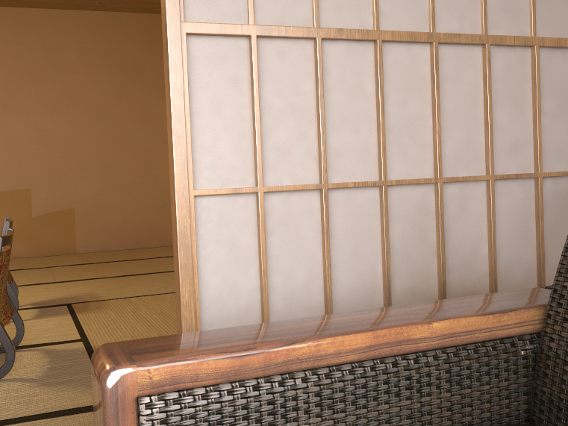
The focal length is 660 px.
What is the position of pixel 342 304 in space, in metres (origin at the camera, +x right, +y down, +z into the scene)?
(0.23, 0.35, 2.56)

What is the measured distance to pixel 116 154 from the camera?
6.92m

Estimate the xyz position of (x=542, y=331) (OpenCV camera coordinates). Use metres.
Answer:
(0.36, 0.17, 0.93)

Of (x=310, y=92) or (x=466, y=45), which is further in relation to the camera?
(x=466, y=45)

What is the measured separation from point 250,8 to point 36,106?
19.5ft

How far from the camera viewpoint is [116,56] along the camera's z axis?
6.88 metres

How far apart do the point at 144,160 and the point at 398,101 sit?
453 centimetres

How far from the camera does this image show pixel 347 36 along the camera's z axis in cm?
129

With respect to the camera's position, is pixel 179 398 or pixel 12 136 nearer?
pixel 179 398

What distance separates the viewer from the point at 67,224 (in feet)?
22.2

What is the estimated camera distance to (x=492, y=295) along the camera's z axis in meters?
1.04

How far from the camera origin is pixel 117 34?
6875mm

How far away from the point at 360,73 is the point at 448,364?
84.3 inches

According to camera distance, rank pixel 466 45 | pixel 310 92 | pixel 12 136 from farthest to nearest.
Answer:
1. pixel 12 136
2. pixel 466 45
3. pixel 310 92

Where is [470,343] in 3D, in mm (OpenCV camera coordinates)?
(258, 181, 925)

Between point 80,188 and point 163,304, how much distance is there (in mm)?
3337

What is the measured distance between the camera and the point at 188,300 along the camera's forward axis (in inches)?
46.6

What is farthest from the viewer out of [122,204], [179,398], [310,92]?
[122,204]

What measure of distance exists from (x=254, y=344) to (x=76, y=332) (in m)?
2.66

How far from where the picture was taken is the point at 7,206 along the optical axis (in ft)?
21.4

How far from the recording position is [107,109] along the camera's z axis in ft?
22.5

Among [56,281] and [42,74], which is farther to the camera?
[42,74]

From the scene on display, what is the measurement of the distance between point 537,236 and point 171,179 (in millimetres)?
840
